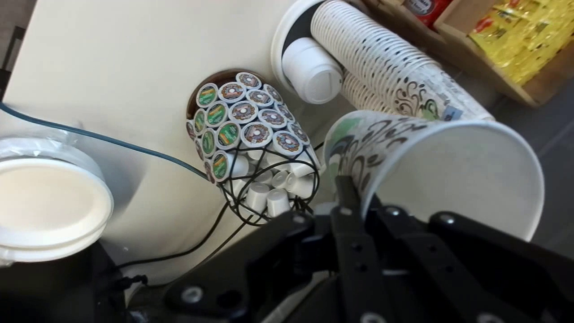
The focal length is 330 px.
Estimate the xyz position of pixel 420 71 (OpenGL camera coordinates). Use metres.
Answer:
(0.178, 0.125, -0.447)

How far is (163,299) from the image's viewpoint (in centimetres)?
8.1

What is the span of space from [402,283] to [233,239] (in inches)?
35.85

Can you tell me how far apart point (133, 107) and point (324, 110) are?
40.0 cm

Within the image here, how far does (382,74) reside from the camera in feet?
1.59

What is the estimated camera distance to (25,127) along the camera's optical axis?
553mm

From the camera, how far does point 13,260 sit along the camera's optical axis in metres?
0.62

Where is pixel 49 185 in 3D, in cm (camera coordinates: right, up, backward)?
(-41.5, -3.9, -56.9)

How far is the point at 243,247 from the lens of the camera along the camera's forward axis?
104 mm

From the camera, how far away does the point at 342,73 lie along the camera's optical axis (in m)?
0.61

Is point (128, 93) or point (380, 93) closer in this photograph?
point (380, 93)

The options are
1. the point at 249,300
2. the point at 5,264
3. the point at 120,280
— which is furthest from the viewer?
the point at 120,280

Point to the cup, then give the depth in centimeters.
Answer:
(444, 166), 17.0 centimeters

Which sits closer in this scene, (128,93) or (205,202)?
(128,93)

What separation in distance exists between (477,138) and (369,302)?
0.350 feet

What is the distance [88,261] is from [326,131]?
614 mm

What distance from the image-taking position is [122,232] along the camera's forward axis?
806 millimetres

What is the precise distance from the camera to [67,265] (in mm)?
712
